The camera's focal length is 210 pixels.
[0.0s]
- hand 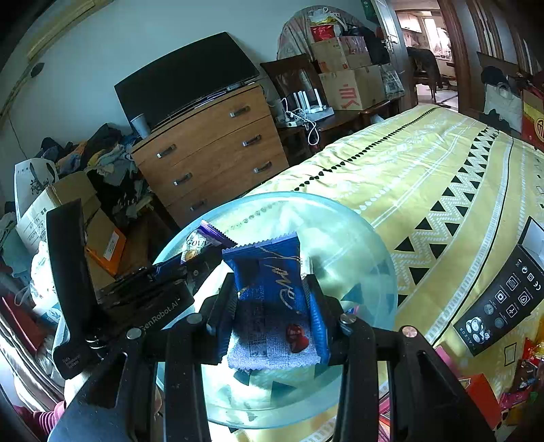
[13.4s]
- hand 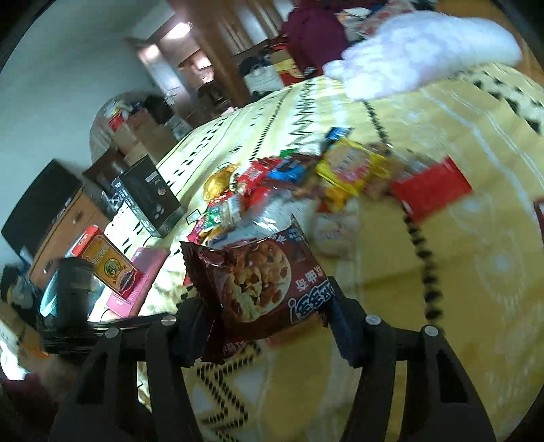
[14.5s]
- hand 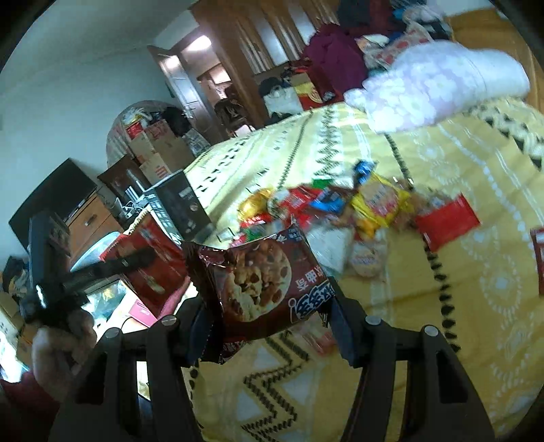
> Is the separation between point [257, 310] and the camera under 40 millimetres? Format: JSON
{"answer": false}
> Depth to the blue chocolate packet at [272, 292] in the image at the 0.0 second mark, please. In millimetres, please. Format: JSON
{"answer_mm": 108}
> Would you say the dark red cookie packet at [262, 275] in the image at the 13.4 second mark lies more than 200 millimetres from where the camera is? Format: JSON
{"answer": false}
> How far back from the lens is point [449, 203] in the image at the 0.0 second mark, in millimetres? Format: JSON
{"answer_mm": 351}
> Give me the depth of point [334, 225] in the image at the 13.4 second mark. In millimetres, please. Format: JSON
{"answer_mm": 236}
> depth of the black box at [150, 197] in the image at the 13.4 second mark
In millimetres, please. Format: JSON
{"answer_mm": 422}
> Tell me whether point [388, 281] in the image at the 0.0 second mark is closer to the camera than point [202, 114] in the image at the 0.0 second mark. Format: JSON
{"answer": true}
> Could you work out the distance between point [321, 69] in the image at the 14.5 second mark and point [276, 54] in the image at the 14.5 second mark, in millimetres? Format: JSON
{"answer_mm": 666}
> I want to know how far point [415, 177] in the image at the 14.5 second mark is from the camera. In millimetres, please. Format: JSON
{"answer_mm": 348}
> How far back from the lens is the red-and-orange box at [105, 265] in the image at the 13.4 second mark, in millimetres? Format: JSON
{"answer_mm": 298}
